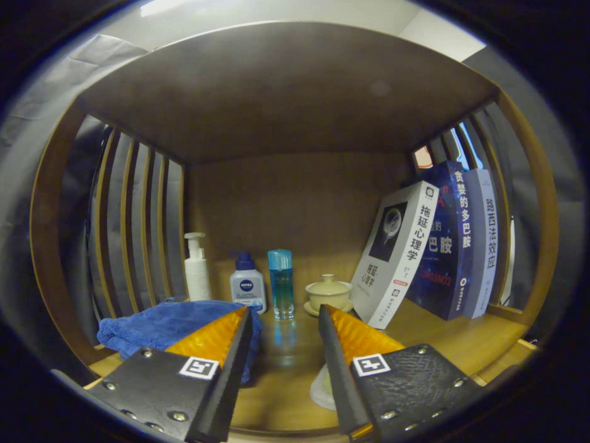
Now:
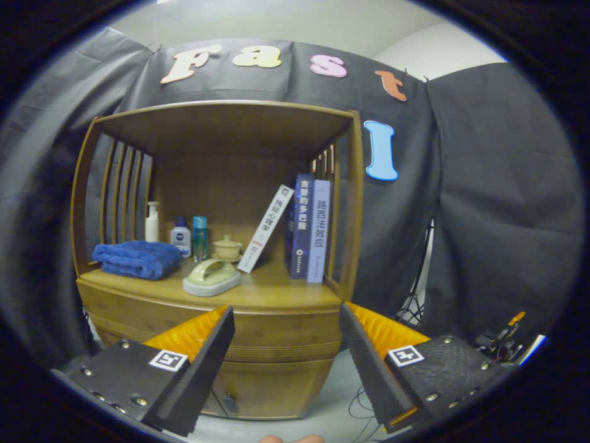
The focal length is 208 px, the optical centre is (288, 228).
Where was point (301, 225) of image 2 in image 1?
[466, 241]
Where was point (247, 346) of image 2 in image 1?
out of view
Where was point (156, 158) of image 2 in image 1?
[189, 166]
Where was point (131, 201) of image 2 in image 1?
[155, 234]
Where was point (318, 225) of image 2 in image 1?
[490, 236]
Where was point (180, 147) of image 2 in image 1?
[226, 142]
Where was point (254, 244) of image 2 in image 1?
[395, 286]
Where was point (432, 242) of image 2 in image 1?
[514, 237]
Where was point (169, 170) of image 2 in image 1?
[210, 183]
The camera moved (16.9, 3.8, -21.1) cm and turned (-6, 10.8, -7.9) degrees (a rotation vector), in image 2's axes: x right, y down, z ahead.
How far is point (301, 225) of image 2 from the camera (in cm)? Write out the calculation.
Same point in image 1: (466, 241)
Lens distortion: too large to triangulate
Depth ≈ 46.3 cm
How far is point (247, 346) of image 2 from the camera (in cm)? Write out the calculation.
Same point in image 1: out of view, so can't triangulate
Depth ≈ 30.1 cm
